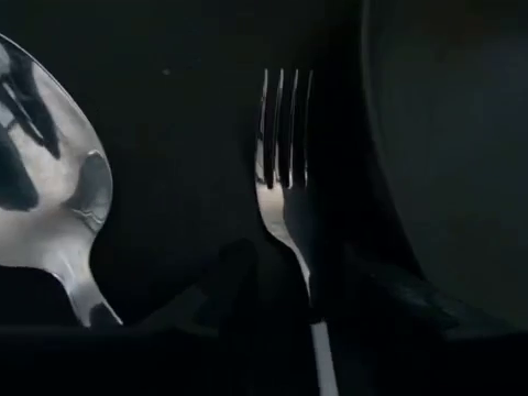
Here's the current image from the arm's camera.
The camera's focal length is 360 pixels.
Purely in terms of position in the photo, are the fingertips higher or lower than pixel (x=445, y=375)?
The fingertips are higher in the photo.
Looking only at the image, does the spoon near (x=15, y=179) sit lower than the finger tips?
No.
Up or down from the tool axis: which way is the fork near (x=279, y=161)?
It's up.
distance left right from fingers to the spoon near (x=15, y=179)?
That's 7.7 cm to the left.
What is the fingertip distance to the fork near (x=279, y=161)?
The fork near (x=279, y=161) is 3.3 cm away.
